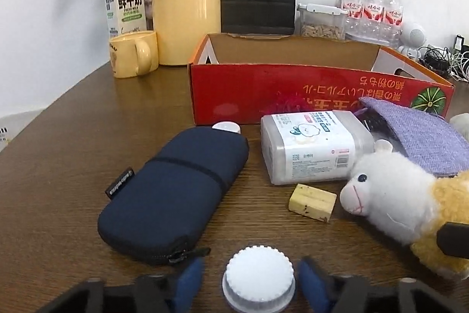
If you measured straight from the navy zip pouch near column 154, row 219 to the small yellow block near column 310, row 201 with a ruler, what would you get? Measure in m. 0.104
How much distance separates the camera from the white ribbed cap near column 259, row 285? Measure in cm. 14.3
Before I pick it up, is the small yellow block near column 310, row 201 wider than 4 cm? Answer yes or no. no
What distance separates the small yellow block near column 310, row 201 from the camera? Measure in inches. 7.7
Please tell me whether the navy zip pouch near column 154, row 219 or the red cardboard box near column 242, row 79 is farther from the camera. red cardboard box
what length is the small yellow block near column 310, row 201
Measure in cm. 3.0
